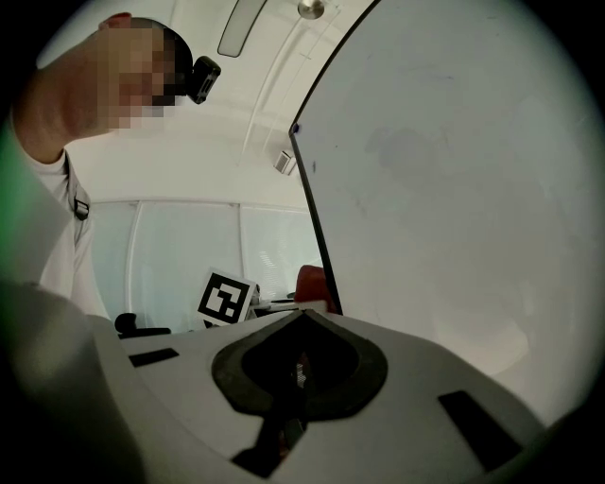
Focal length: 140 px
- estimated depth of point (241, 250): 4.9 feet.
- point (183, 189) camera distance: 4.4 feet.
- point (205, 185) z distance from camera: 4.9 feet.
- more distant of point (366, 203) / point (313, 254): Point (313, 254).
- lens-to-point (181, 296) distance: 3.4 feet.
- depth of point (406, 181): 0.4 feet.
